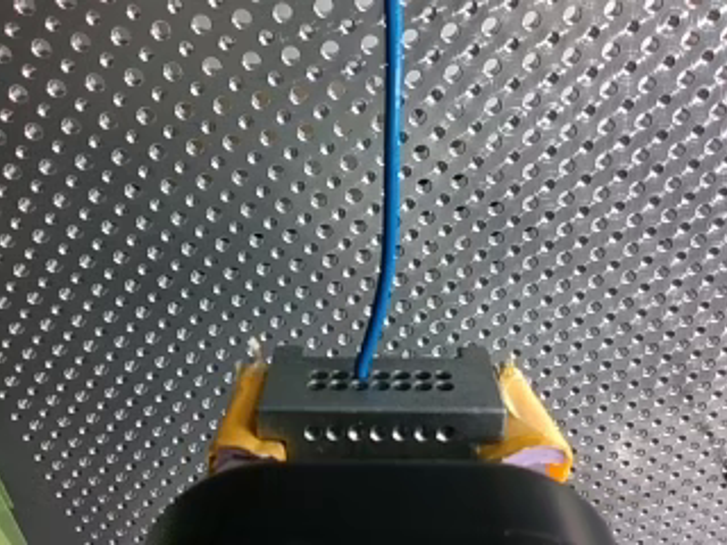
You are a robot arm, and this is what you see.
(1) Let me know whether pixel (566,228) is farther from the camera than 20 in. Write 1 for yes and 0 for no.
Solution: 0
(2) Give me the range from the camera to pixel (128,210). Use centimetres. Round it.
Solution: 39 cm.
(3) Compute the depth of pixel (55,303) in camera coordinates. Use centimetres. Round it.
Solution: 42 cm.
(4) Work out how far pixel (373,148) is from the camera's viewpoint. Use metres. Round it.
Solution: 0.37 m.
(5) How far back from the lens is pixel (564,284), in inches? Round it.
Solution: 17 in.
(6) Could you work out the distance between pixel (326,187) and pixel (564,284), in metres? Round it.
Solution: 0.16 m.
